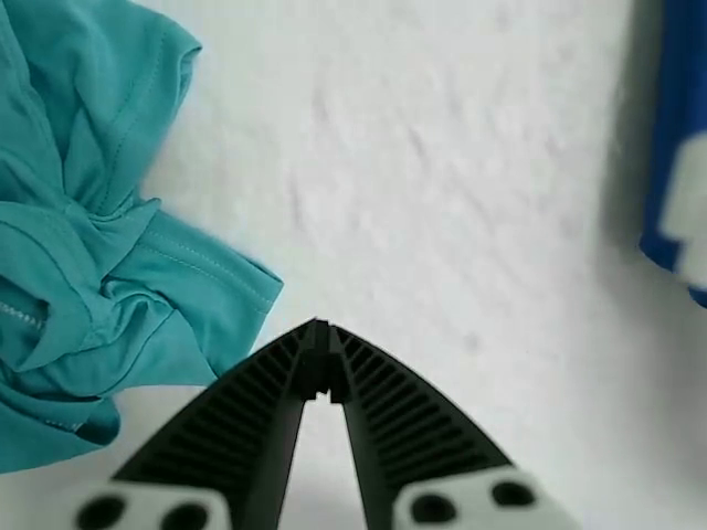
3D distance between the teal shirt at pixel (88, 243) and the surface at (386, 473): 153 millimetres
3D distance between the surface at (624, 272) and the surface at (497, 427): 90 millimetres
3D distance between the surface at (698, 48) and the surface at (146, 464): 205 millimetres
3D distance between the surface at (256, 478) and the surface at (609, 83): 192 millimetres
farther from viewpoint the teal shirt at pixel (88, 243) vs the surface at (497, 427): the surface at (497, 427)
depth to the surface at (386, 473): 82 millimetres
